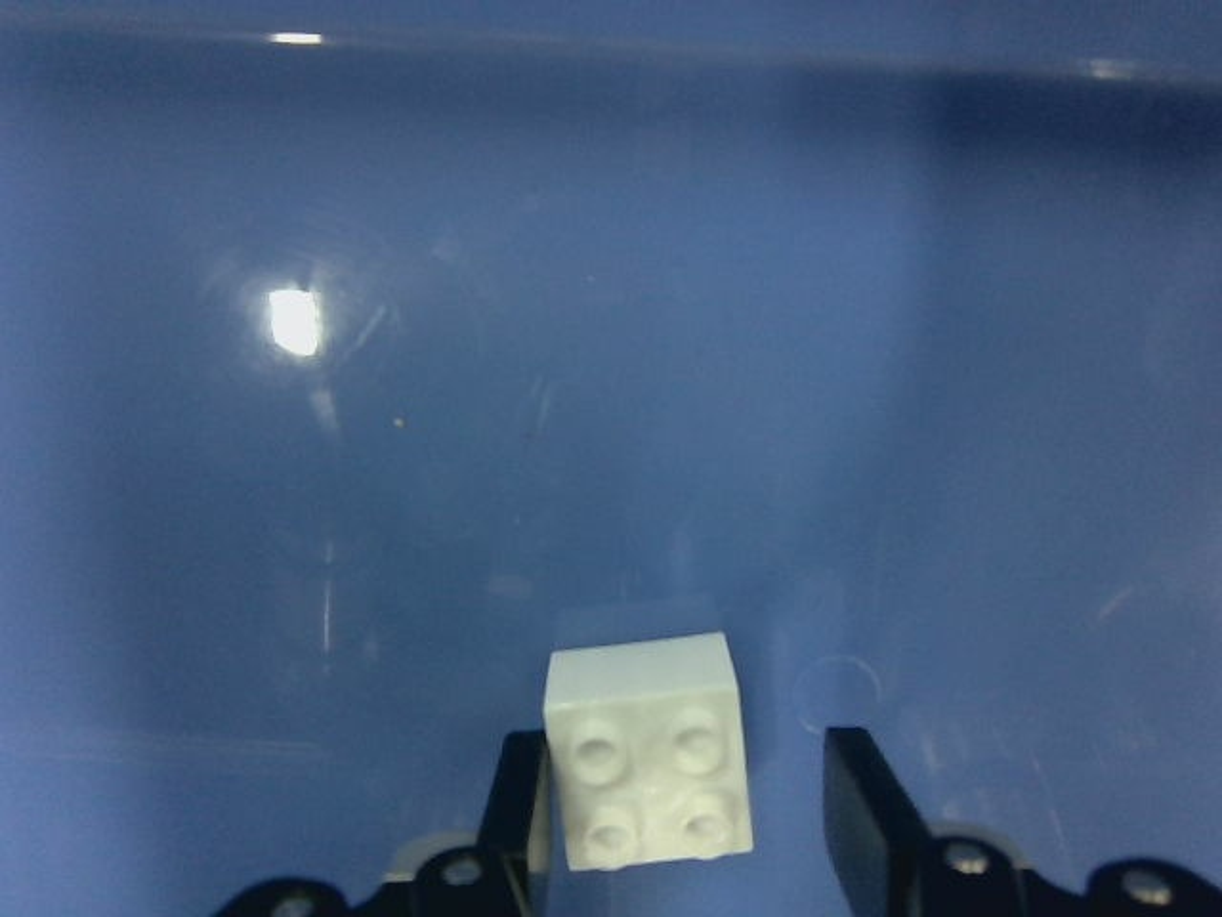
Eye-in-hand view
**Question:** Please work out how wide the block is.
**Answer:** ~3.2 centimetres.

